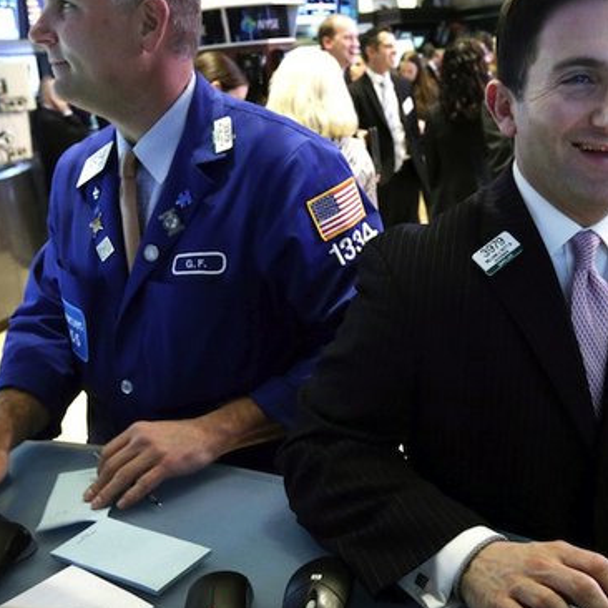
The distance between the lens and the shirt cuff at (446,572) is 97.7 centimetres.
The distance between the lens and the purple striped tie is 111.8 centimetres.
